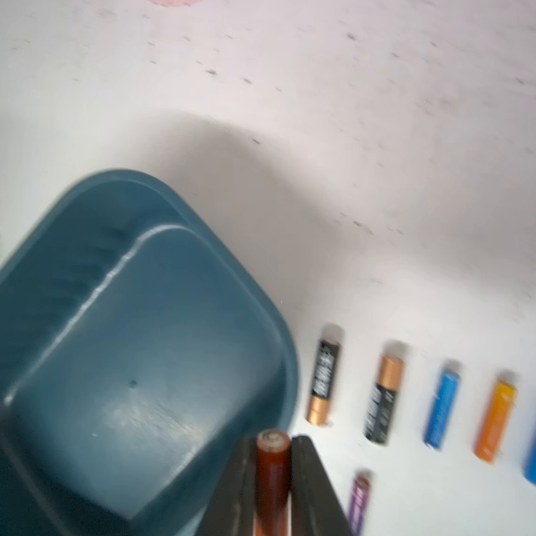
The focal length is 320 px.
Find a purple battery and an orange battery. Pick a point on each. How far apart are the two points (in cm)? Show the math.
Purple battery: pixel (361, 481), depth: about 19.9 cm
Orange battery: pixel (505, 393), depth: about 18.3 cm
Offset in the image plane: about 9.7 cm
Depth offset = 19.9 - 18.3 = 1.6 cm
Distance = sqrt(offset in the image plane^2 + depth offset^2) = sqrt(9.7^2 + 1.6^2) = 9.8 cm
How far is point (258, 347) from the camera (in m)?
0.212
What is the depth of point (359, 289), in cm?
20.2
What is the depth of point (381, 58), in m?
0.203
